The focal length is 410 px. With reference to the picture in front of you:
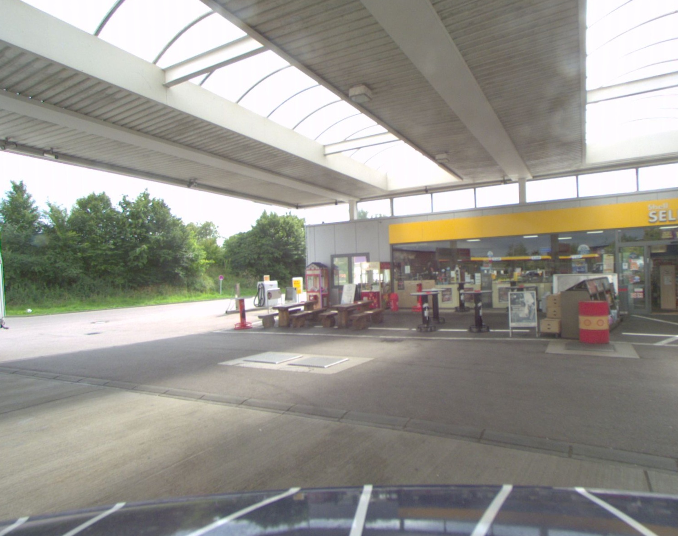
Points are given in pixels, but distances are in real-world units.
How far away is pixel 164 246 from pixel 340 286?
21796mm

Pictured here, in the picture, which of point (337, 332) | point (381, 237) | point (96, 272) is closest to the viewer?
point (337, 332)

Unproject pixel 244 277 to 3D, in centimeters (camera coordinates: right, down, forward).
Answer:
(-898, 99, 4067)

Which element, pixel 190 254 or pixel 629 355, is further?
pixel 190 254

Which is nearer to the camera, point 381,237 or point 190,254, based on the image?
point 381,237

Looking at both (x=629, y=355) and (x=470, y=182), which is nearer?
(x=629, y=355)

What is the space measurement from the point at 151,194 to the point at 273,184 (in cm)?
2422

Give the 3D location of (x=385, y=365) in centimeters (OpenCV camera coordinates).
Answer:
(92, 191, 800)

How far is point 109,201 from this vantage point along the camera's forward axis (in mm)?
31897

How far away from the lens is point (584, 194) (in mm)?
13830

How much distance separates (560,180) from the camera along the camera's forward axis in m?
14.2

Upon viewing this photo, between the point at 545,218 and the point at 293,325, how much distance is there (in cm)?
988

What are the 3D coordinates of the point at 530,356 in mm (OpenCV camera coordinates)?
(3908, 1795, 8065)

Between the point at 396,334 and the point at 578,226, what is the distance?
24.2 feet

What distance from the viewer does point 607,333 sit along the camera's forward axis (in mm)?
9255

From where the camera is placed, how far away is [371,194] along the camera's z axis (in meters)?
17.1

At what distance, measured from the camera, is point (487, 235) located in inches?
596

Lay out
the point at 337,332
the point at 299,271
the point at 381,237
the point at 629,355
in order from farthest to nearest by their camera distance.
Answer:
the point at 299,271
the point at 381,237
the point at 337,332
the point at 629,355

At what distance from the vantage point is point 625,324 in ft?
37.8

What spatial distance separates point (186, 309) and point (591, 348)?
936 inches

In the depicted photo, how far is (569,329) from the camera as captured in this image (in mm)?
9029

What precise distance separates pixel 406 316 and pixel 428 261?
599cm

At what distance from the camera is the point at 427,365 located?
7.79m
